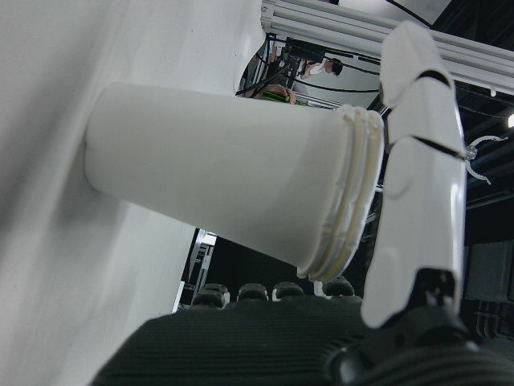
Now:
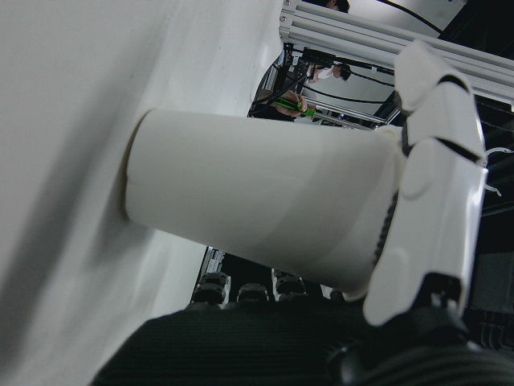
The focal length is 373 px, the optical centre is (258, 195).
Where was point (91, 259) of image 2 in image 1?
[58, 222]
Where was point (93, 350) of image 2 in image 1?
[68, 316]
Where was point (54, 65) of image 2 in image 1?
[4, 24]
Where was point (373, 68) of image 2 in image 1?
[355, 57]
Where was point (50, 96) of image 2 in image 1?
[2, 53]
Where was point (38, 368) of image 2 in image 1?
[7, 321]
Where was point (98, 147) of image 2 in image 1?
[58, 111]
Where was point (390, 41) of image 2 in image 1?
[371, 29]
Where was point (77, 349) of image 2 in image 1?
[49, 311]
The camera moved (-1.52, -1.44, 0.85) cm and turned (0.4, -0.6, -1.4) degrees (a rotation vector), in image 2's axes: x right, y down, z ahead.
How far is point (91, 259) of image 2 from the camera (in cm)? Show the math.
Match in image 1: (58, 222)
Lens distortion: small
Corrected for the turn = (58, 222) rotated by (-0.4, 0.6, 1.4) degrees = (62, 220)
Parallax in y = 220 − 259 = -39 px
Pixels from centre = 220 − 195 = 25 px
Depth = (focal length × move down − pixels from centre × move ahead) / parallax = (373 × (-1.44) − 25 × 0.85) / (-39) = (-537.12 − 21.25) / (-39) = -558.37 / (-39) = 14.3 cm
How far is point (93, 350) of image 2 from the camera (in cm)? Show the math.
Match in image 1: (68, 316)
Lens distortion: small
Corrected for the turn = (68, 316) rotated by (-0.4, 0.6, 1.4) degrees = (70, 314)
Parallax in y = 314 − 350 = -36 px
Pixels from centre = 314 − 195 = 119 px
Depth = (focal length × move down − pixels from centre × move ahead) / parallax = (373 × (-1.44) − 119 × 0.85) / (-36) = (-537.12 − 101.15) / (-36) = -638.27 / (-36) = 17.7 cm
